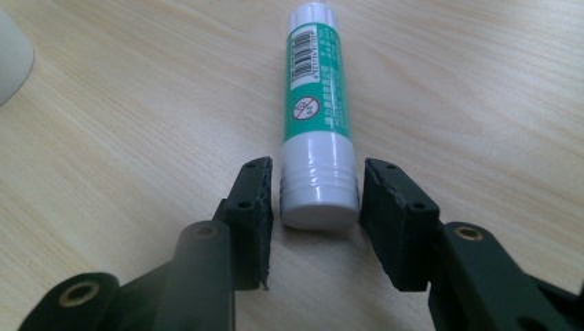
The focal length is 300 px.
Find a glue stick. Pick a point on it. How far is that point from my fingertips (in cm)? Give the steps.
Where the fingertips would meet: at (315, 182), depth ≈ 11.2 cm
Glue stick: at (318, 195), depth ≈ 8.1 cm
Ahead = object depth − fingertip depth = 8.1 − 11.2 = -3.1 cm
Right of the fingertips ≈ -0.1 cm
Down from the fingertips ≈ 0.2 cm
Distance = √(ahead² + right² + down²) = √((-3.1)² + (-0.1)² + 0.2²) = 3.1 cm
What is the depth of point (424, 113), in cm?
13.5
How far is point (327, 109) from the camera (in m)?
0.094
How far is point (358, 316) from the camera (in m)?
0.095
